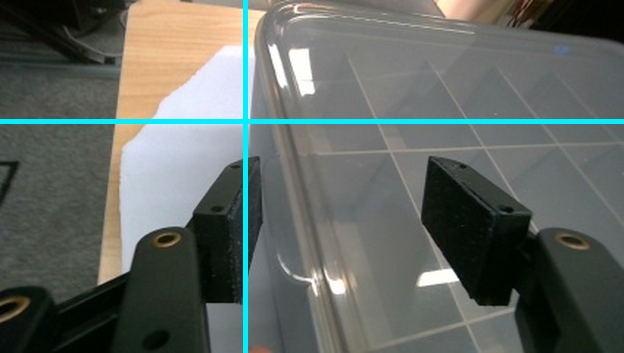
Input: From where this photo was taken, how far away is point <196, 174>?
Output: Its depth is about 7.5 inches.
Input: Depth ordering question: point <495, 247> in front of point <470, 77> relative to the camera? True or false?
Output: True.
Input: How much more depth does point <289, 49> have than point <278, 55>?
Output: Something like 1.4 inches.
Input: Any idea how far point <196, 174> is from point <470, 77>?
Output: 7.5 inches or so.
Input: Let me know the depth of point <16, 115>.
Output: Estimated at 35.6 inches.
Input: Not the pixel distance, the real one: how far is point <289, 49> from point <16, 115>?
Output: Around 44.1 inches.
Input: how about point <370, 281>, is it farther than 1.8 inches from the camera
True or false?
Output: True.
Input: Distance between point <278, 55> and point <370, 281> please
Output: I'd say 3.6 inches.
